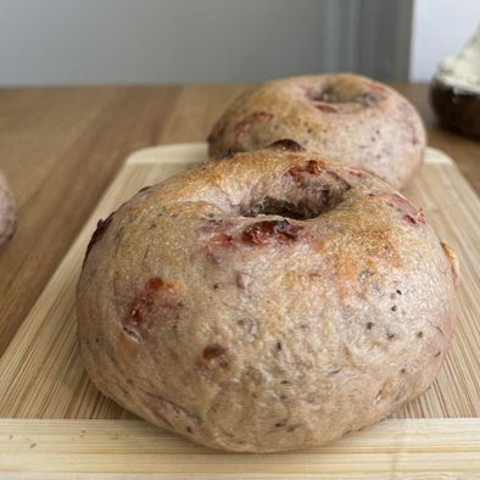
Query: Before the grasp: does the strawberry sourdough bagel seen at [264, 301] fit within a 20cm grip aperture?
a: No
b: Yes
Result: b
